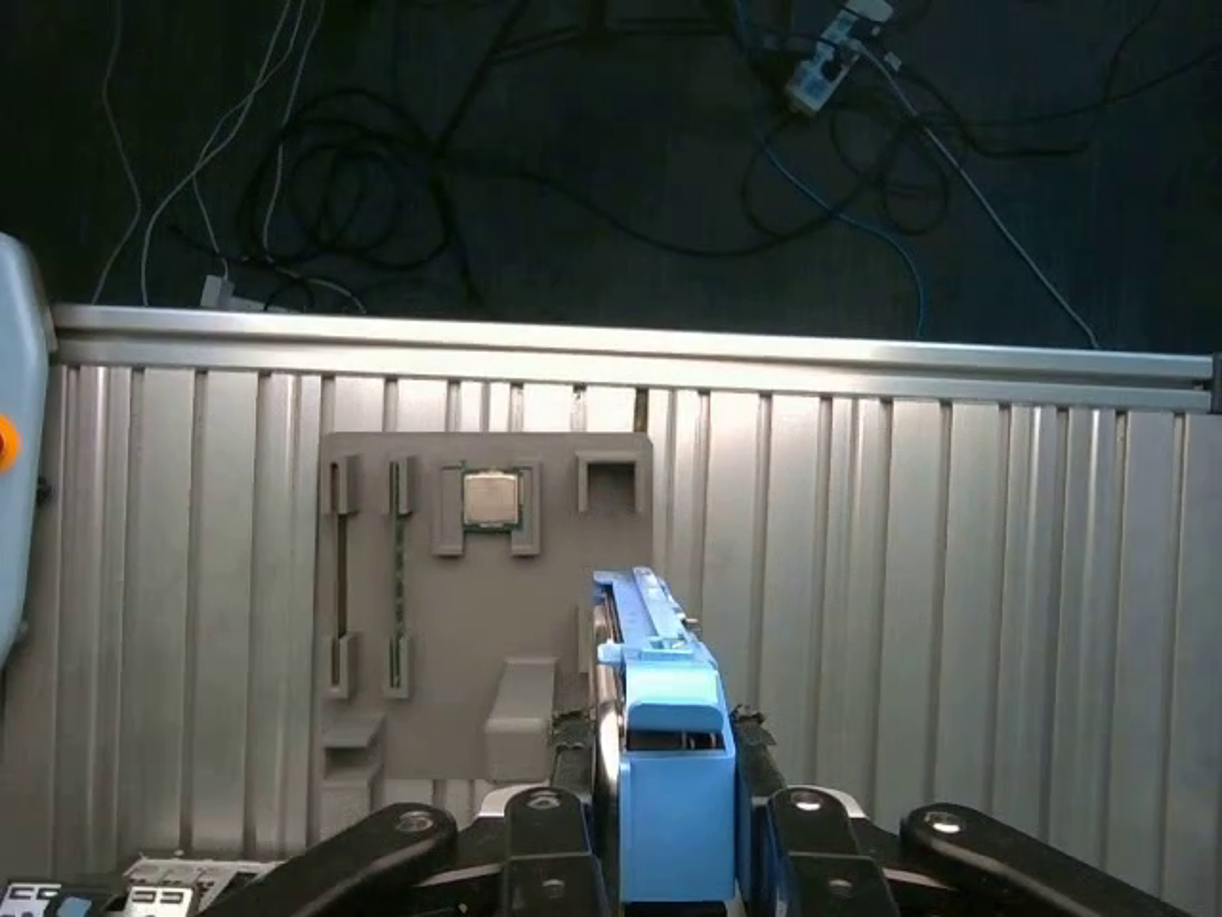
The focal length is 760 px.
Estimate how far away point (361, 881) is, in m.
0.092
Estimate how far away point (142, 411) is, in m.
0.472
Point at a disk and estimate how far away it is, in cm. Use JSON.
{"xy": [669, 776], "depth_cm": 13.1}
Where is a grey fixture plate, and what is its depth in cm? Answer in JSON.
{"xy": [480, 648], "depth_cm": 47.3}
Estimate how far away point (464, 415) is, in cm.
47.8
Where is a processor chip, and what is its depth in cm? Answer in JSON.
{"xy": [495, 503], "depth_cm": 46.0}
